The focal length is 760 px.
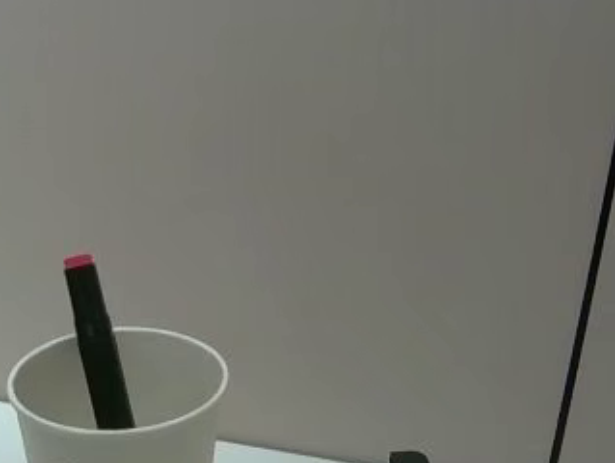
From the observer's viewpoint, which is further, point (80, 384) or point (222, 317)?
point (222, 317)

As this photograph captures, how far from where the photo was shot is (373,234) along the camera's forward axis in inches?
15.87

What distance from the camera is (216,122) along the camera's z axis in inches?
15.81

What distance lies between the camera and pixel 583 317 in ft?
1.30

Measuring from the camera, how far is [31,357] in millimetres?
306

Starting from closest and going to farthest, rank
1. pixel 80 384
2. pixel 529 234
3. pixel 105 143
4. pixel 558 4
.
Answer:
pixel 80 384
pixel 558 4
pixel 529 234
pixel 105 143

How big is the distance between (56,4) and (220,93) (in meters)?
0.10

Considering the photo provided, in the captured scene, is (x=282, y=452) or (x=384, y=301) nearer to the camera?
(x=384, y=301)

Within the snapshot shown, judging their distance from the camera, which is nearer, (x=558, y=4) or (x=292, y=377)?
(x=558, y=4)

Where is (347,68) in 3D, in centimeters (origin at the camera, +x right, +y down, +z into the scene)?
(1.9, -7.9, 38.1)

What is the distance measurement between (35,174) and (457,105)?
0.777 feet

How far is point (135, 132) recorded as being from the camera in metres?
0.41

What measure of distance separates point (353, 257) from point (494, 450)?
0.13 m

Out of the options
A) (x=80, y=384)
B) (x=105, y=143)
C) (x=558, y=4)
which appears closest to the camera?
(x=80, y=384)

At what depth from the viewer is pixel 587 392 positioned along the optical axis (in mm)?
405

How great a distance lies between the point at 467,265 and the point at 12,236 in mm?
264

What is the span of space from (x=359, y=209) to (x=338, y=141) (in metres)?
0.04

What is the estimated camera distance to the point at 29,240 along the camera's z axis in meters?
0.44

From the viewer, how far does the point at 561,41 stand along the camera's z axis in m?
0.36

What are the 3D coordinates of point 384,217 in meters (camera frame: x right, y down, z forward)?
(0.038, -0.007, 0.399)

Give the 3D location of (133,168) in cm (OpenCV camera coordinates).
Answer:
(-9.7, -3.5, 41.8)

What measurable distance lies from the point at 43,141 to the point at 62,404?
0.17 metres

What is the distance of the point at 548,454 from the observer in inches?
16.54
